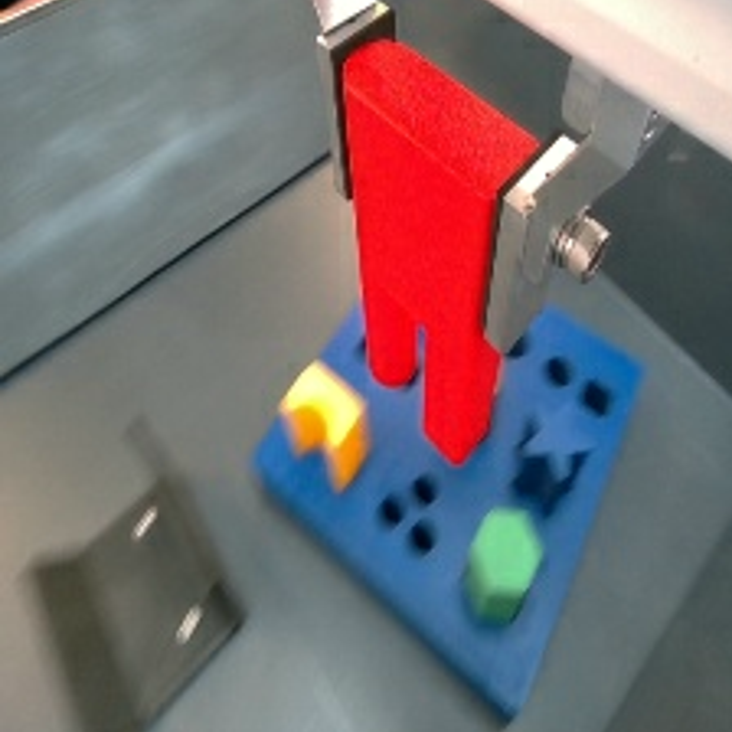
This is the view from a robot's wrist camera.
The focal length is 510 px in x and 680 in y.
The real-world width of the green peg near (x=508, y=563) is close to 4 centimeters.
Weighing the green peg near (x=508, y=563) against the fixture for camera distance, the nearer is the green peg.
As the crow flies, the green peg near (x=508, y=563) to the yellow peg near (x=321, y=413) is 14 centimeters.
